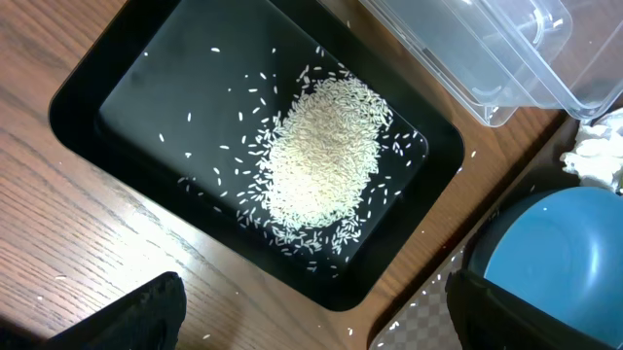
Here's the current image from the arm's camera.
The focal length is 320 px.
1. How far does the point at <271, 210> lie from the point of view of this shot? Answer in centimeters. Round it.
28 centimeters.
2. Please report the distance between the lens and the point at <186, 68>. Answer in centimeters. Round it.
25 centimeters.
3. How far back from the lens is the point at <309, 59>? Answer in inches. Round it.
11 inches.
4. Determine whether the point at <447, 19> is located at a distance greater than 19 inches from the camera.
No.
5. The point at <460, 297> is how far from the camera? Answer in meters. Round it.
0.09 meters.
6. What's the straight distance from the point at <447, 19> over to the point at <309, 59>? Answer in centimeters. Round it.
11 centimeters.
